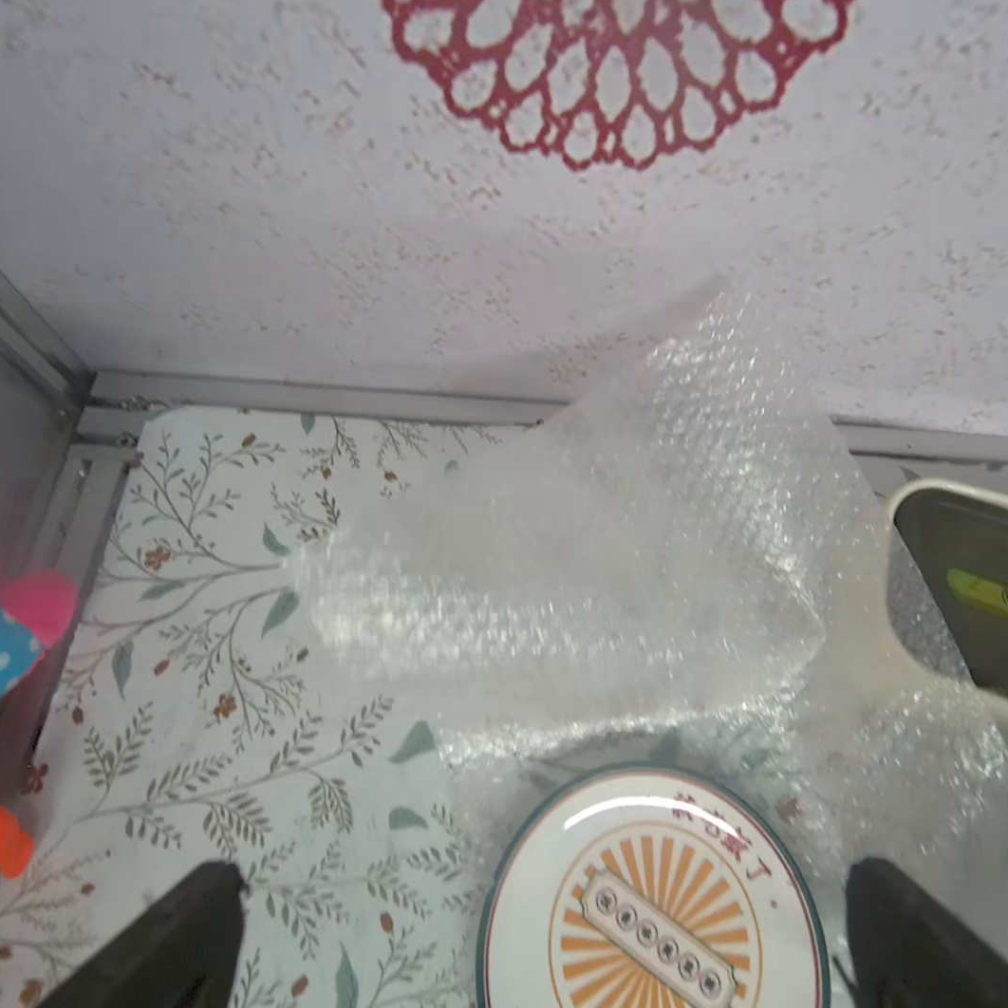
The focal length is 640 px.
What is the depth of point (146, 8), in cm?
25.2
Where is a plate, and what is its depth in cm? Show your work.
Pixel: (651, 946)
Edge pixels: (480, 936), (822, 936)
Apparent span = 822 - 480 = 342 px
True span ≈ 18.1 cm
Distance from the camera = focal length × true span / apparent span = 640 × 18.1 / 342 = 33.9 cm
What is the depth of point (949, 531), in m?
0.379
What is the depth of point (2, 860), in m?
0.322
